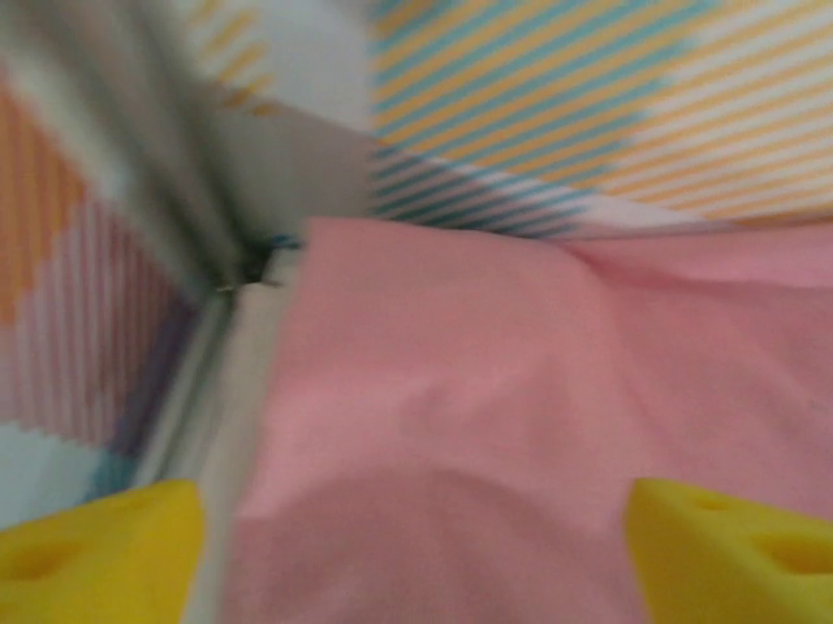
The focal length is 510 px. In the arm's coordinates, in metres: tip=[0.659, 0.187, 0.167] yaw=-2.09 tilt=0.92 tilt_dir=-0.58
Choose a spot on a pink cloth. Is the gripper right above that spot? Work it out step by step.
Pink cloth: pixel (521, 391)
Spot straight below the gripper: (391, 534)
Gap right in the picture ≈ 0.050 m
Gap up in the picture ≈ 0.051 m
Picture right, in the arm's axes = (cos(yaw), sin(yaw)) = (cos(-2.09), sin(-2.09)) = (-0.496, -0.868)
Picture up, in the arm's axes = (-sin(yaw), cos(yaw)) = (0.868, -0.496)
Move = gap right · picture right + gap up · picture up = 0.050 · (-0.496, -0.868) + 0.051 · (0.868, -0.496) = (0.019, -0.069) m
Goal = tip + move = (0.659, 0.187) + (0.019, -0.069) = (0.678, 0.118) m
Distance to move = √(0.019² + (-0.069)²) = 0.072 m
Lined up (within 0.02 m)? 0.072 ≥ 0.02, so no
